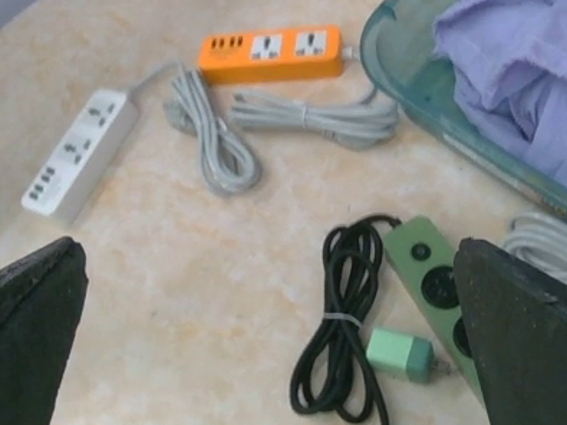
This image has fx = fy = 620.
Q1. With only leftward moves allowed in the camera's view, which of the green socket strip at column 419, row 250 or the white socket strip at column 65, row 181 should be moved to close the gap between them?
A1. the green socket strip

Q2. If some code reports x(the white socket strip at column 65, row 181) < x(the green socket strip at column 419, row 250) for this photo, which way across the image, left or right, does its x-axis run?
A2. right

Q3. After applying np.flipud to the image, which would appear lower, the white socket strip at column 65, row 181 or the green socket strip at column 419, row 250?
A3. the white socket strip

